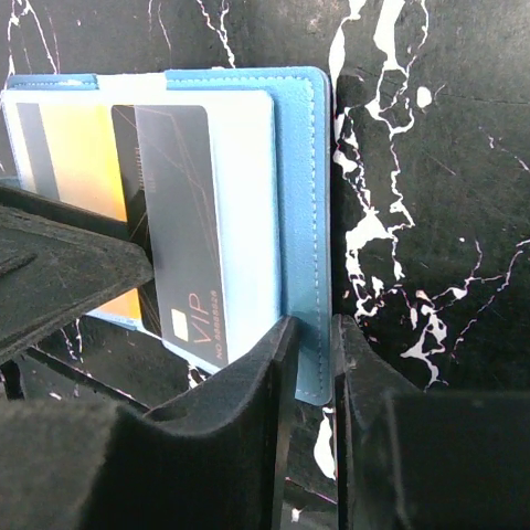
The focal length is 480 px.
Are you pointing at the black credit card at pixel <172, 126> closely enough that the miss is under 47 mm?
no
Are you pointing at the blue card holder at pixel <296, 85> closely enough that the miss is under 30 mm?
no
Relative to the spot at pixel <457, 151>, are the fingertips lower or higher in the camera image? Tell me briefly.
In the camera image, the fingertips appear lower than the spot at pixel <457, 151>.
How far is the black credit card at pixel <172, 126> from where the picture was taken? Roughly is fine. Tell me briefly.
147 mm from the camera.
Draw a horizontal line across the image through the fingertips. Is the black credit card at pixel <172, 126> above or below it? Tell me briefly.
In the image, the black credit card at pixel <172, 126> is above the fingertips.
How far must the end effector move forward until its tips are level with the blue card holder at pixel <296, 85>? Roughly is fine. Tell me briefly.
About 35 mm.
